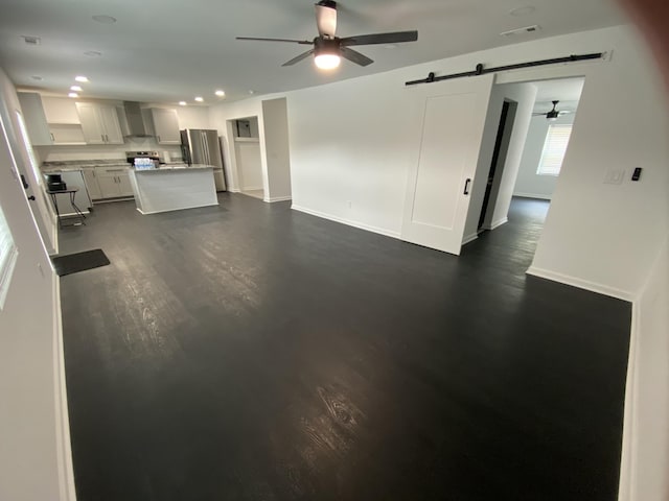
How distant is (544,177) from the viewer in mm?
7977

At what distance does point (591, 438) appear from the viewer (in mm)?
1550

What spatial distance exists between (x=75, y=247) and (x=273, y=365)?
4036mm

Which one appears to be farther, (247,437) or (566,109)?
(566,109)

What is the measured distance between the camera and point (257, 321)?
2492 millimetres

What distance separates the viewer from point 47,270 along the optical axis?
270cm

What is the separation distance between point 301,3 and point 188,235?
12.1 feet

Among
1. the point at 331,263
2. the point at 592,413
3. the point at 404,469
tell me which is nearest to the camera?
the point at 404,469

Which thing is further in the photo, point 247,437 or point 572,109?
point 572,109

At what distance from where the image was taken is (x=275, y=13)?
235cm

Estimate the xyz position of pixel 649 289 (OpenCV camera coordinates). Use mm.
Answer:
(2771, 345, 2490)

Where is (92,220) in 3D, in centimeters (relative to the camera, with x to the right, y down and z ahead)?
(-471, -58, 552)

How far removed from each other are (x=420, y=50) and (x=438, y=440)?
3718 millimetres

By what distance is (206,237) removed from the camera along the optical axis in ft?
15.0

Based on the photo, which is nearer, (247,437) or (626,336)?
(247,437)

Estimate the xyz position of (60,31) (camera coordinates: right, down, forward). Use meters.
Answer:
(-2.62, -2.09, 2.71)

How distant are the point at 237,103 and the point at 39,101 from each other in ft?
12.9

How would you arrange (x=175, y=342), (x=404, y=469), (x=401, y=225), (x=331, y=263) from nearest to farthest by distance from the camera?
(x=404, y=469) → (x=175, y=342) → (x=331, y=263) → (x=401, y=225)

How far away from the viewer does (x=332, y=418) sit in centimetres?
164

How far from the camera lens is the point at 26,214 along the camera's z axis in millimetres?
2324

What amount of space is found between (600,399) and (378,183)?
371 cm

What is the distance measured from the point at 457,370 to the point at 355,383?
733mm

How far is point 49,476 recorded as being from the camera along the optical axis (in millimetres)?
1149
